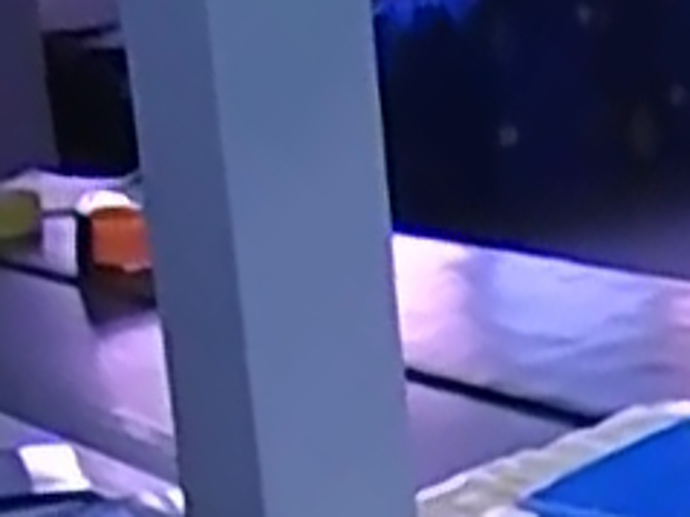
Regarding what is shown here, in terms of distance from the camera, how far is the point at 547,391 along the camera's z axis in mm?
1409

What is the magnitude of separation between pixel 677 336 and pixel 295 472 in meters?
1.120

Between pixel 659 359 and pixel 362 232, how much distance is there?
42.94 inches

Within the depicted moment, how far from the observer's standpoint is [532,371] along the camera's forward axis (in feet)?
4.693

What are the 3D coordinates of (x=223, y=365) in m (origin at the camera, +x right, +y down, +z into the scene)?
(-0.025, 0.023, 0.395)

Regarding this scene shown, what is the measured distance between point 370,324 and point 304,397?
2.3 cm

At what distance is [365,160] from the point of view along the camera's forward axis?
40.3 cm

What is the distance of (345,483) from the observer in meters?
0.422

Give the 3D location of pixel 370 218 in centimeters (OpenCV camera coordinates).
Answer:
(0.6, -0.9, 40.7)

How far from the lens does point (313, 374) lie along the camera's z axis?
0.410 meters

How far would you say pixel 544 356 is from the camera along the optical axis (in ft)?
4.768

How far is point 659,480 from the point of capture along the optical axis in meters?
1.070

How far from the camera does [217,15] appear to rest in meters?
0.381

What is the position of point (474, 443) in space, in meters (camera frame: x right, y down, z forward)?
(0.091, 0.130, 1.296)

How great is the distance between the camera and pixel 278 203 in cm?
39.3

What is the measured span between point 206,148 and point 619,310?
116.7cm
